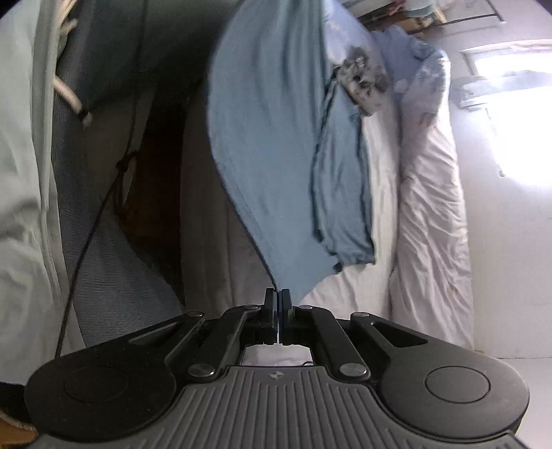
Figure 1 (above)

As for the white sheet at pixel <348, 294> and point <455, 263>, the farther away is point <455, 263>.
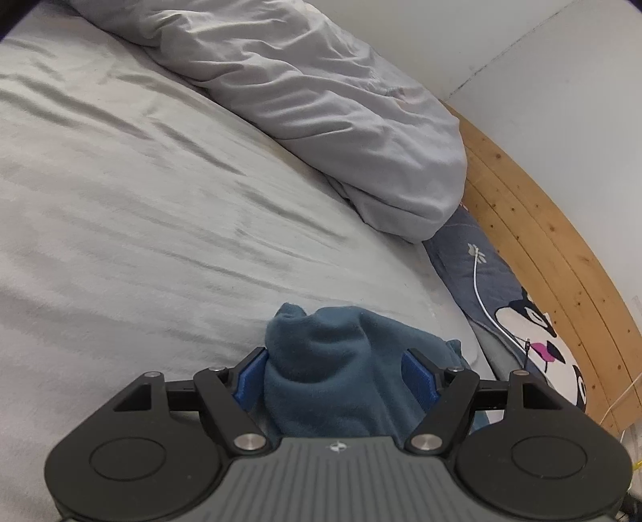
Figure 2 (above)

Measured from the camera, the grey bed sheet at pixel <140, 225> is fourteen centimetres away.
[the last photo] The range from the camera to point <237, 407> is eight centimetres.
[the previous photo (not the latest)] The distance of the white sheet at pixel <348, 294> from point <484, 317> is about one hundred twenty-seven centimetres.
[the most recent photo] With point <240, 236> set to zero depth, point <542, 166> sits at sixty-four centimetres.
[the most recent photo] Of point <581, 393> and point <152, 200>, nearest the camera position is point <152, 200>.
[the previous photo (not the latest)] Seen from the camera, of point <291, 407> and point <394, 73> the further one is point <394, 73>.
